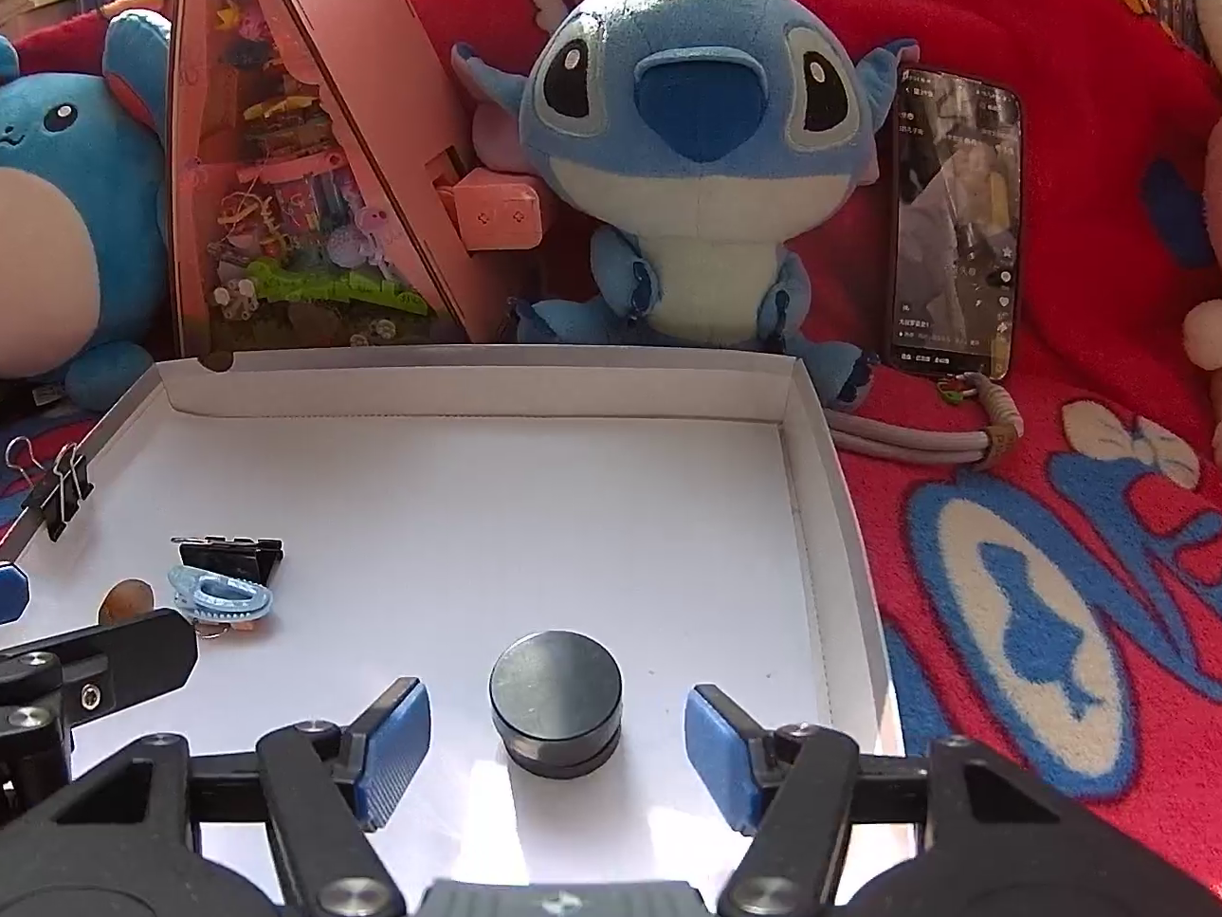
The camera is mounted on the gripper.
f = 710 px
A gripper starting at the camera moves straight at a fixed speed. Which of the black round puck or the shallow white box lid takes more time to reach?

the shallow white box lid

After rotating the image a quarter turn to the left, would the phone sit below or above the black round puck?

above

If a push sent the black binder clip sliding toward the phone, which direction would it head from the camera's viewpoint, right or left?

right

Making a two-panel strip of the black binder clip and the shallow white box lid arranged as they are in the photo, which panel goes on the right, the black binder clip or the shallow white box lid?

the shallow white box lid

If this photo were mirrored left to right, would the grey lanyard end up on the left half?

yes

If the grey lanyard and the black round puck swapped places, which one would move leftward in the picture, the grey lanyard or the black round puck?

the grey lanyard

